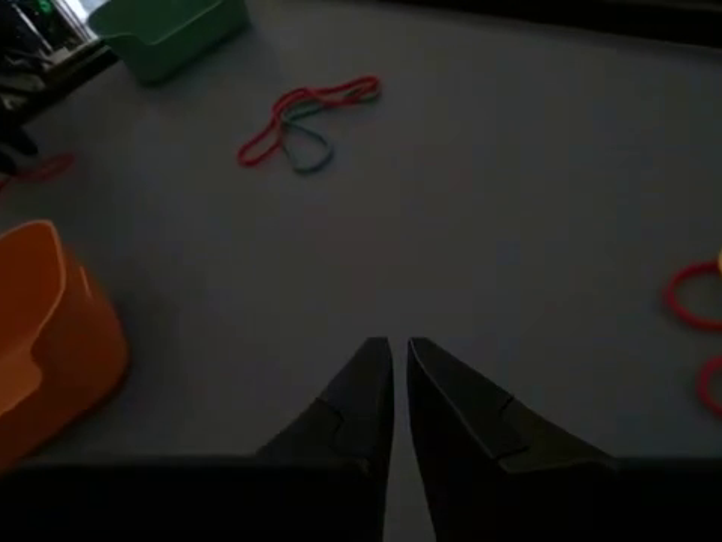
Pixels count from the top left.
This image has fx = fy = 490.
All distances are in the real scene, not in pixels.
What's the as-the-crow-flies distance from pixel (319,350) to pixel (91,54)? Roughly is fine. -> roughly 0.57 meters
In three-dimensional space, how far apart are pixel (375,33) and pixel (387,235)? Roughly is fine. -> roughly 0.25 meters
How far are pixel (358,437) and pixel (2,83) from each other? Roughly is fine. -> roughly 0.72 meters
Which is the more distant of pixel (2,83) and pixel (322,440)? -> pixel (2,83)
